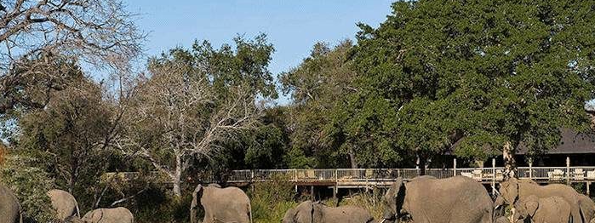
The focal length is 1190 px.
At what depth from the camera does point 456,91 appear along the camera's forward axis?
155ft

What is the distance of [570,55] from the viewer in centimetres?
4597

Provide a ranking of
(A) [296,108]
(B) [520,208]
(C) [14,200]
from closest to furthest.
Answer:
(C) [14,200] → (B) [520,208] → (A) [296,108]

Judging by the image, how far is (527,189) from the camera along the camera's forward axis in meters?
42.7

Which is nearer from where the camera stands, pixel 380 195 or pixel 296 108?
pixel 380 195

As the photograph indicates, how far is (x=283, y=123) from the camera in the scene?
228 feet

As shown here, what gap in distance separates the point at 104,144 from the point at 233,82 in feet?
69.6

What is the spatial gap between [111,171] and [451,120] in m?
18.6

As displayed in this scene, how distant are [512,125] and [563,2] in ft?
19.6

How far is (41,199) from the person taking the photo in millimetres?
24111

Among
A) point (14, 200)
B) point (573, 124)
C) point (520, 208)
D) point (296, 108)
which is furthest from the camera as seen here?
point (296, 108)

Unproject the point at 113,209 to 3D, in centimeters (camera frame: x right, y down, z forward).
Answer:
(-560, 300, 3681)

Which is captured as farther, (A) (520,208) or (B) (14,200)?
(A) (520,208)

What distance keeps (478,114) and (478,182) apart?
77.6 feet

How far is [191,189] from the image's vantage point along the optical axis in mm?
59118

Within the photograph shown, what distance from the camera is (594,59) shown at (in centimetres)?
4627

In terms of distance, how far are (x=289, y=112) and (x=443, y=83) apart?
2302 cm

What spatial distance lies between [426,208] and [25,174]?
8112 mm

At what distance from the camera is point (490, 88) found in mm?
46803

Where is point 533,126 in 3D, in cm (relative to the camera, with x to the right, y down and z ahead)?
(916, 58, 4582)

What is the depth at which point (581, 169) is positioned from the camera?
5495 centimetres

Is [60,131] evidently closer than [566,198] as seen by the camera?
No

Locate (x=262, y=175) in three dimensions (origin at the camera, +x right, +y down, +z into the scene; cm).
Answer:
(-183, 339, 6312)
